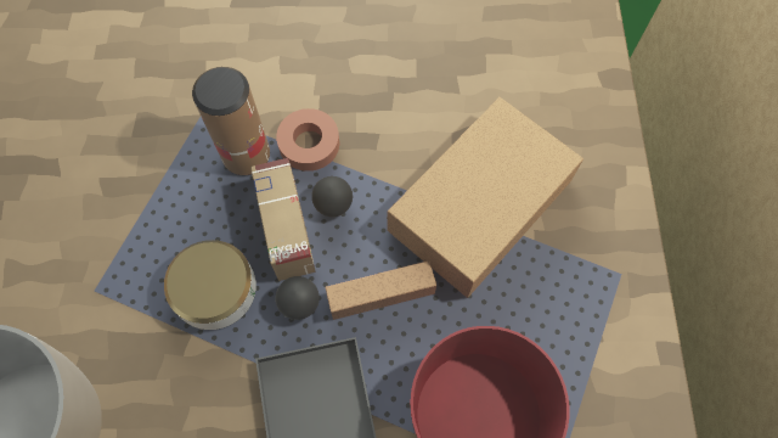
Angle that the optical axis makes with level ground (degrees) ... 68 degrees
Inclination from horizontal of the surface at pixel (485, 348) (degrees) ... 82 degrees
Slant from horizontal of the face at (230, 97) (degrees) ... 1 degree
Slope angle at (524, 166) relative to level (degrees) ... 0 degrees
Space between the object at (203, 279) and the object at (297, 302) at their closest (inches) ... 1.0 inches
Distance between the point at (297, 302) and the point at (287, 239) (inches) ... 2.4 inches
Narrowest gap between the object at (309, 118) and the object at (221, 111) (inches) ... 0.4 inches
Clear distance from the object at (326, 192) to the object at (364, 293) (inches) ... 2.9 inches
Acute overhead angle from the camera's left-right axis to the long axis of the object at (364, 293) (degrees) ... 15 degrees
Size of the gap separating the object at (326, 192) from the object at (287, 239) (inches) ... 0.5 inches
